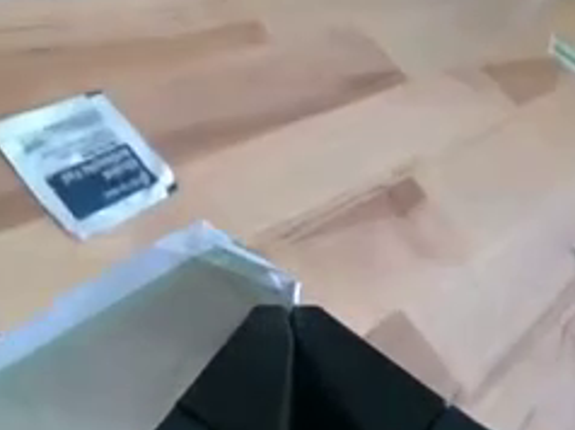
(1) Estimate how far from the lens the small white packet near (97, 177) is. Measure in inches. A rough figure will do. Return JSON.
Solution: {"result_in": 11}
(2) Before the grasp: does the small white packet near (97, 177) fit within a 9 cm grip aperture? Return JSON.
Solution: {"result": true}
